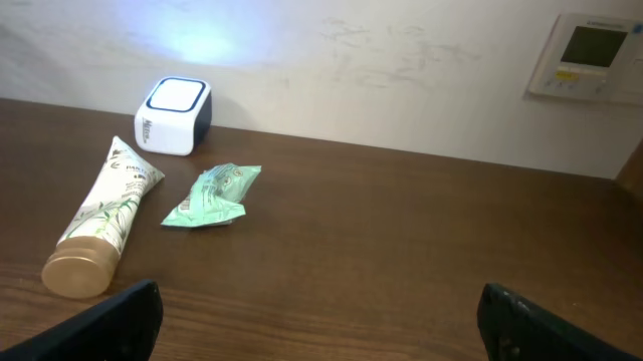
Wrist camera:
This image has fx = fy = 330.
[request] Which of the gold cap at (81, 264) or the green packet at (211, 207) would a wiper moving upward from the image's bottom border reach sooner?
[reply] the gold cap
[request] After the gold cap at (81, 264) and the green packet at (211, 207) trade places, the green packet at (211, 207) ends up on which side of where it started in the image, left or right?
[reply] left
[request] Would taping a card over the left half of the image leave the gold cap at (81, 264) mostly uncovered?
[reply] no
